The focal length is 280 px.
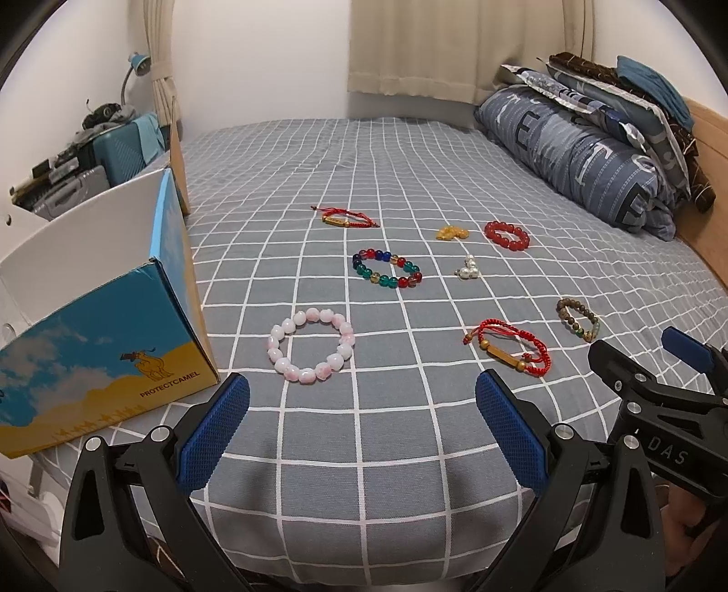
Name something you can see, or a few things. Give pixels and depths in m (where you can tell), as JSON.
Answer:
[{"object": "grey checked bed", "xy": [364, 433], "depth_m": 0.157}, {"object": "rolled blue duvet", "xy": [587, 150]}, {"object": "multicolour bead bracelet", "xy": [387, 267]}, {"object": "pink bead bracelet", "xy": [312, 345]}]

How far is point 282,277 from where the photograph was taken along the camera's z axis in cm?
27.8

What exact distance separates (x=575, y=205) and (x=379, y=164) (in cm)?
56.1

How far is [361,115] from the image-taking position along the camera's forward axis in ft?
3.398

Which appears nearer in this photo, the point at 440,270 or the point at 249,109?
the point at 440,270

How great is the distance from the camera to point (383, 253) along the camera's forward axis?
30.6 centimetres

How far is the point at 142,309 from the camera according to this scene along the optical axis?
11.9 cm

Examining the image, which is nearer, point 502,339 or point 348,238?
point 502,339

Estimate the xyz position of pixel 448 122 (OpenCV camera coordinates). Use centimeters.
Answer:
(39.7, -80.7, 105.1)

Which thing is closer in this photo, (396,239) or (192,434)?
(192,434)

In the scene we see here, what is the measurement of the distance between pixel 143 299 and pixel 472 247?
1.137 feet

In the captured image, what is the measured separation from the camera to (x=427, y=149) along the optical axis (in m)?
0.828

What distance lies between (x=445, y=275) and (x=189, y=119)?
4.642 ft

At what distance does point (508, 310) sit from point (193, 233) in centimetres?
42.5

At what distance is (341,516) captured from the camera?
120 mm

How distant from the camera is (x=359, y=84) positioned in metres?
0.855

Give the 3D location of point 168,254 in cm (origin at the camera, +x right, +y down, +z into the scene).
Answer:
(-12.2, -2.8, 14.5)

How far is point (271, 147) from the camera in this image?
0.822m
